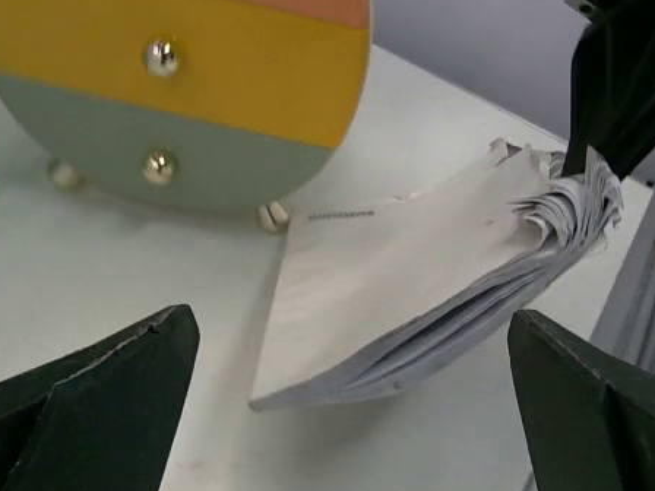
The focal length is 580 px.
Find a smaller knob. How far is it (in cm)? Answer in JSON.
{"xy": [163, 62], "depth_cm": 32.9}
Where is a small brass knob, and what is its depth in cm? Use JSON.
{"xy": [158, 170], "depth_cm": 37.5}
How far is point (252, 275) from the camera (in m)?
0.40
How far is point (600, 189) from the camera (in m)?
0.23
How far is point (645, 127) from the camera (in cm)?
24.3
